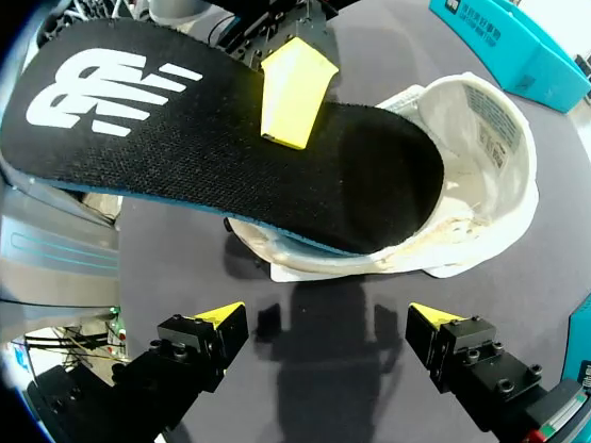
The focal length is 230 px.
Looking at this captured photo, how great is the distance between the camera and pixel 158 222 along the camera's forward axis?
0.777 feet

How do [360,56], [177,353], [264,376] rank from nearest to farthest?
1. [177,353]
2. [264,376]
3. [360,56]

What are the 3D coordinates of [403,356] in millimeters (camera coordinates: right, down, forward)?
(96, 126, 163)

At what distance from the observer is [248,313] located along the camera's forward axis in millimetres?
196

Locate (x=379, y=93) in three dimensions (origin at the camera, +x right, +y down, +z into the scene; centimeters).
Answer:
(10.1, -16.5, 23.7)

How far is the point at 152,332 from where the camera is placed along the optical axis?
205 millimetres

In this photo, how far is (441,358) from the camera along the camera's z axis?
60mm

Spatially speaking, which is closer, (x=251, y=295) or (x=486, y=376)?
(x=486, y=376)

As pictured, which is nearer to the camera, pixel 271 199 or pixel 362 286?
pixel 271 199

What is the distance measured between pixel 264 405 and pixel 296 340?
8.7 centimetres

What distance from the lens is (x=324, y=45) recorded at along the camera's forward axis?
69 mm

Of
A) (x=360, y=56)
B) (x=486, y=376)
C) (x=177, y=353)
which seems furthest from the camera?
(x=360, y=56)

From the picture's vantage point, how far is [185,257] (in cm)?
22.0

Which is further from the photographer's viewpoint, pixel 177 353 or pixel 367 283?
pixel 367 283

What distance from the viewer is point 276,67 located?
68 millimetres

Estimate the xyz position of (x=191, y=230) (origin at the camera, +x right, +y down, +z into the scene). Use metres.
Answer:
(-0.114, 0.009, 0.226)

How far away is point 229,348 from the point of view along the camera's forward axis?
8.4 centimetres

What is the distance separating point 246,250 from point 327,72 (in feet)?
0.56

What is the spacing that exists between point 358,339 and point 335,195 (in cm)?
14.8

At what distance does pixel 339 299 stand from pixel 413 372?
0.11 m

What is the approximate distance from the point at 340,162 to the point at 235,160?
4.5 centimetres

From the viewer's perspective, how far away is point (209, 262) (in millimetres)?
214

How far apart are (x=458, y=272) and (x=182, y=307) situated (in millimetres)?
279
